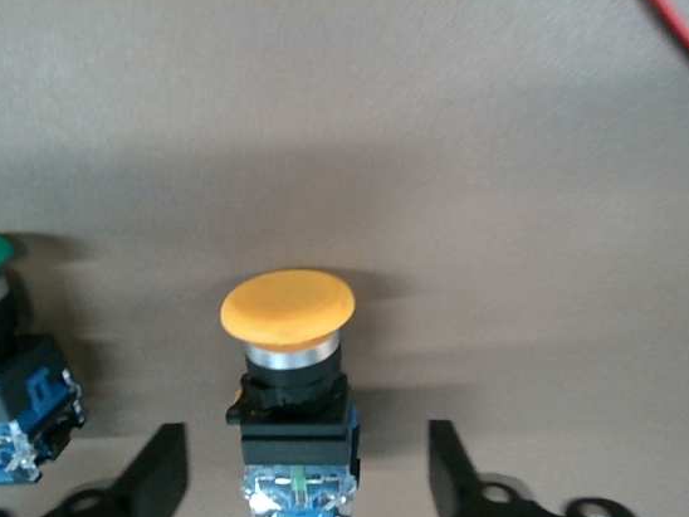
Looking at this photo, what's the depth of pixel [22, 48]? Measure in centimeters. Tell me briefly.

It's roughly 14.0 centimetres from the lens.

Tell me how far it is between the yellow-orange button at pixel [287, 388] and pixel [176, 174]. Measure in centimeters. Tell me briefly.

7.3 centimetres

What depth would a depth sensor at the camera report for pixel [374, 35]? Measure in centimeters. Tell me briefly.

Maybe 13.6 centimetres.

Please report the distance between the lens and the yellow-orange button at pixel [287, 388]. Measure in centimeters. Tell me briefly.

Maybe 14.0 centimetres.

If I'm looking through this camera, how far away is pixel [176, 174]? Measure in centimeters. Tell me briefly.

Maybe 15.0 centimetres.

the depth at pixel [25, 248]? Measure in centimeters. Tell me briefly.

Estimated at 16.0 centimetres.

